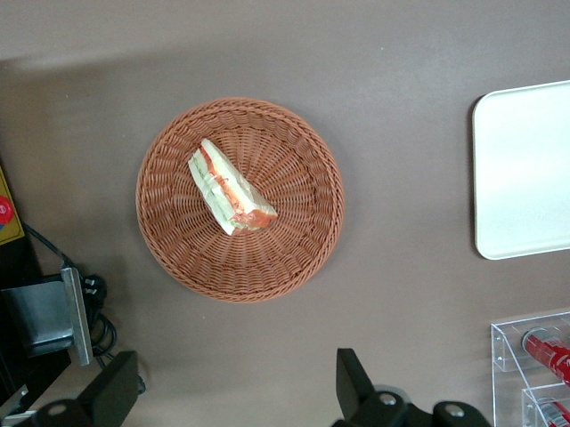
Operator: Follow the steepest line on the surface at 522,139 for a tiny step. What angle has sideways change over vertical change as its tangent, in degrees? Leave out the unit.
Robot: 89
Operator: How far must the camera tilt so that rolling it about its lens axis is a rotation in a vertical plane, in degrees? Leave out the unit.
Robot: 78
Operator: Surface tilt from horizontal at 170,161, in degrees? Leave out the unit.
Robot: 56
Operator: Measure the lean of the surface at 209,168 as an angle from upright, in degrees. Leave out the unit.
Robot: 41
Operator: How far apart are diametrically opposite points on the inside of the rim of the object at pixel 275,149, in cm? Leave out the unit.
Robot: 28
